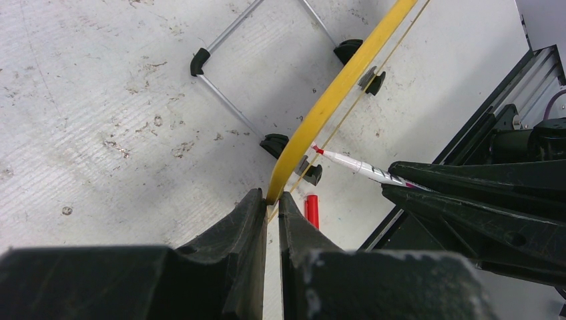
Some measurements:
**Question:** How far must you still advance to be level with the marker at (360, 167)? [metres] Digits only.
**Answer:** 0.050

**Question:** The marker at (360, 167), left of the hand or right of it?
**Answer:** right

